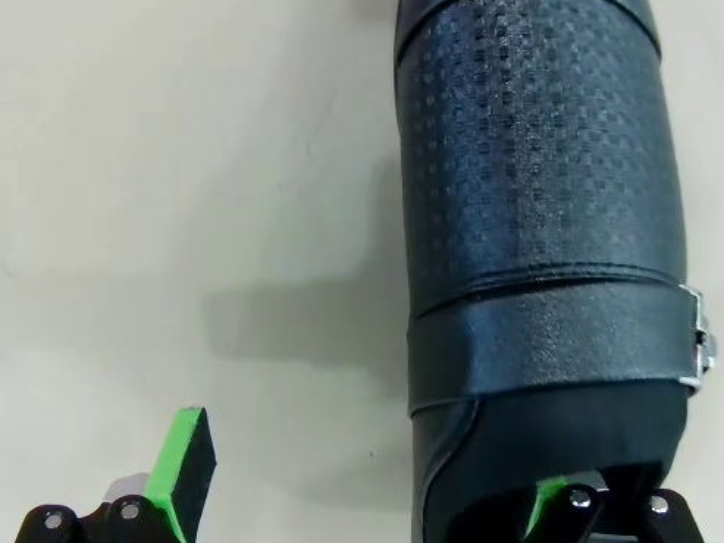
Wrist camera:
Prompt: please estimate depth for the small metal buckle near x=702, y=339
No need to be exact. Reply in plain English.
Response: Close to 11cm.

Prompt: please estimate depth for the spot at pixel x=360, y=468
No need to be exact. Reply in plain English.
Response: Close to 22cm.

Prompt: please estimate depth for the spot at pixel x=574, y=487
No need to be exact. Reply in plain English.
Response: Close to 10cm.

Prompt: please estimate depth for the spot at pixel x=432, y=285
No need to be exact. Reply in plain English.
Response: Close to 13cm.

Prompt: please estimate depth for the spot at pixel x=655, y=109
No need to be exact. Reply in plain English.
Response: Close to 12cm.

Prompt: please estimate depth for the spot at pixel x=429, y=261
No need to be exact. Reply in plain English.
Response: Close to 13cm.

